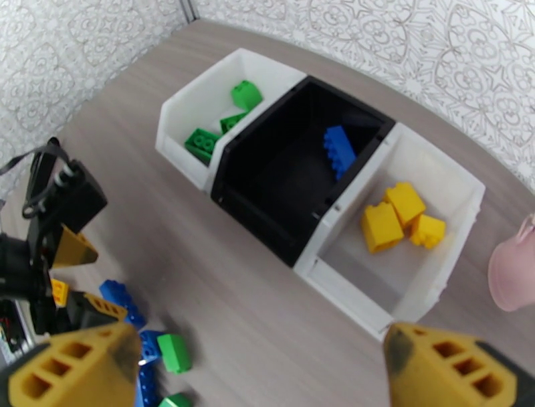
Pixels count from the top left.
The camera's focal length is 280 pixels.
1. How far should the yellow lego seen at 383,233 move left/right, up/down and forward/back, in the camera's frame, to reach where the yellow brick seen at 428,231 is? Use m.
Right: 0.051 meters, up: 0.002 meters and back: 0.007 meters
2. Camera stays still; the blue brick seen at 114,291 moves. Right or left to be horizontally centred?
Right
